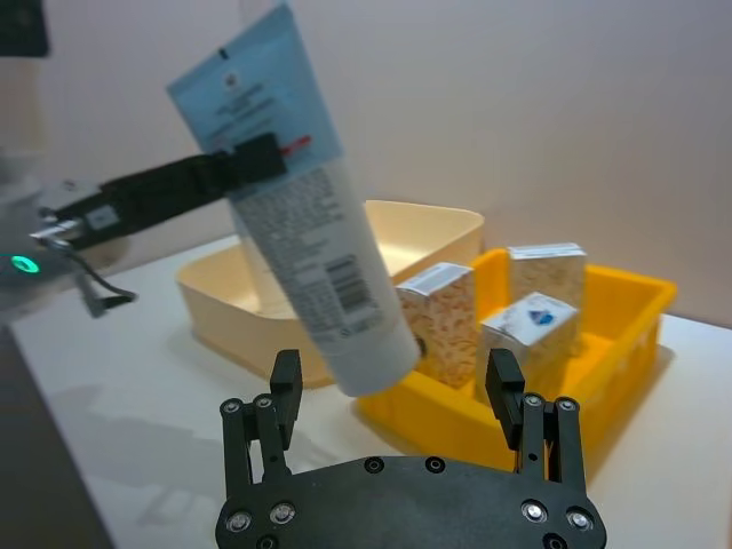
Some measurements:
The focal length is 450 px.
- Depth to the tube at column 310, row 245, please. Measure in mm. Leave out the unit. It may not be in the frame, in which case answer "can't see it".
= 205
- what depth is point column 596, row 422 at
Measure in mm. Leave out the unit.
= 312
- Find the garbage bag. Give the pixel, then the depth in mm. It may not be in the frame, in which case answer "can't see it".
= can't see it
